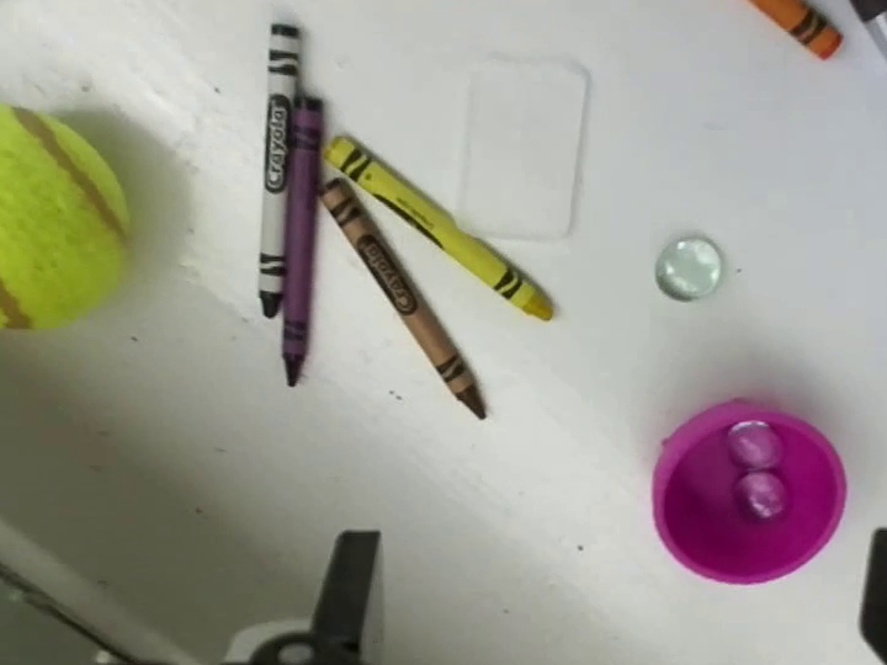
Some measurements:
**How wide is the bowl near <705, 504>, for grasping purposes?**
6 cm

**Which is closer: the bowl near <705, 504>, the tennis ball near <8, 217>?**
The tennis ball

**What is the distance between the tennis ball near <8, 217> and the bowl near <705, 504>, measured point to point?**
23 cm

